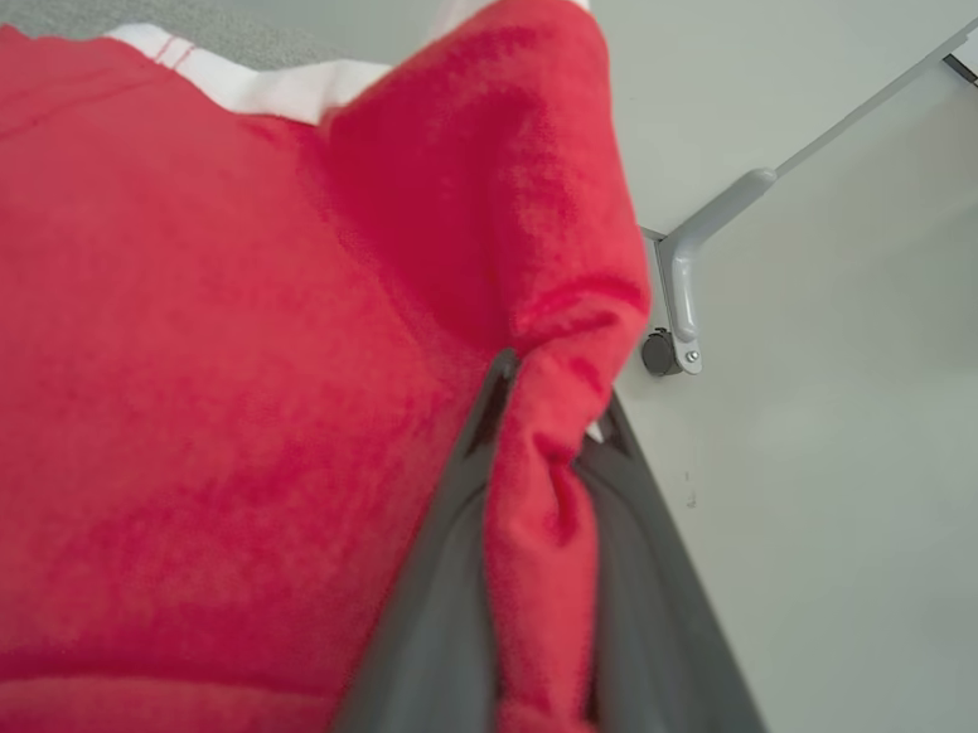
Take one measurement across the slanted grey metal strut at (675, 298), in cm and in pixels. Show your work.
Actual size: about 25.4 cm
Opposite edges: (648, 370), (716, 196)
Apparent size = sqrt((716 - 648)^2 + (370 - 196)^2) = 187 px
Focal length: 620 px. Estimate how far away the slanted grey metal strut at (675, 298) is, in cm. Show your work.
Depth = focal length * actual size / apparent size = 620 * 25.4 / 187 = 84.2 cm
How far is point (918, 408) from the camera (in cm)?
124.1
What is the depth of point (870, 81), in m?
0.63
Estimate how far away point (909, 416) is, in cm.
120.8
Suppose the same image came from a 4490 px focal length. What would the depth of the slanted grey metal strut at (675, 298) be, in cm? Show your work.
Depth = focal length * actual size / apparent size = 4490 * 25.4 / 187 = 609.9 cm
